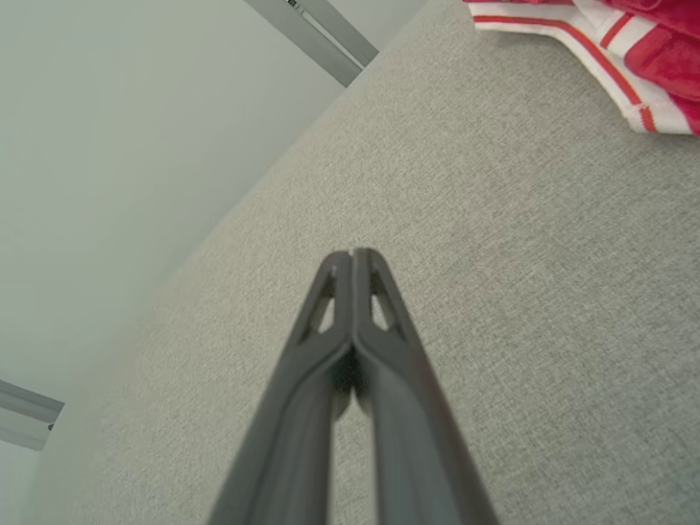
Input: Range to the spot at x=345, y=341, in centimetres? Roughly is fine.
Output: 8 centimetres
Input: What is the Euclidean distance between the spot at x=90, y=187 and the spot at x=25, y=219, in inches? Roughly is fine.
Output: 5 inches
